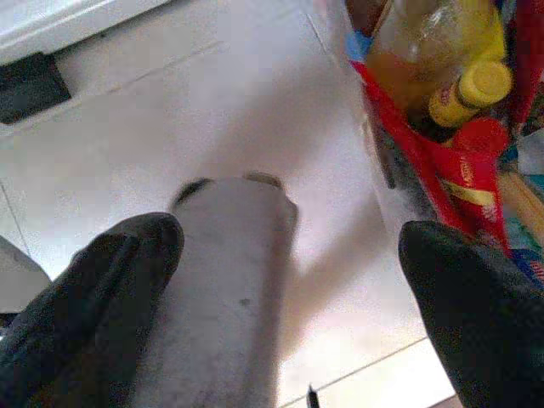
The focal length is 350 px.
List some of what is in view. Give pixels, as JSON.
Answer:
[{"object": "yellow-capped oil bottle", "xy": [426, 50]}]

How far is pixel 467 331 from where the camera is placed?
0.236 feet

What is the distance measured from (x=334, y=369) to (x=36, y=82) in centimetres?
63.8

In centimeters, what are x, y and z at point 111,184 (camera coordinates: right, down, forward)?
(-25.9, -2.6, 55.3)

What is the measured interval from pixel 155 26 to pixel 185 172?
0.24 m

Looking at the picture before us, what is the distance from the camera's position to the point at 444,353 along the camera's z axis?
8.1 centimetres

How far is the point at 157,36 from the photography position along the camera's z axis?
0.55 meters

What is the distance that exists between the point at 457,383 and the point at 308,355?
0.50 meters

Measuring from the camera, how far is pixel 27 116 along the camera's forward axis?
0.55m

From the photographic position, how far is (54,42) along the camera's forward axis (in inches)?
21.18

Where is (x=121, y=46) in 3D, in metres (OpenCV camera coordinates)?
(-0.242, -0.247, 0.551)

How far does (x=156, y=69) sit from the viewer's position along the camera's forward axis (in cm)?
55.1

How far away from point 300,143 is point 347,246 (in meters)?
0.18

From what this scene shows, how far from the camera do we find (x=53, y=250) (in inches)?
21.88

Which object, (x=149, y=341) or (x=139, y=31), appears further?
(x=139, y=31)

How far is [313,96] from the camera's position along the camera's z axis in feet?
1.78

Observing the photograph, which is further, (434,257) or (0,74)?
(0,74)

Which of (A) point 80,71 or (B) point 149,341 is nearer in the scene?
(B) point 149,341
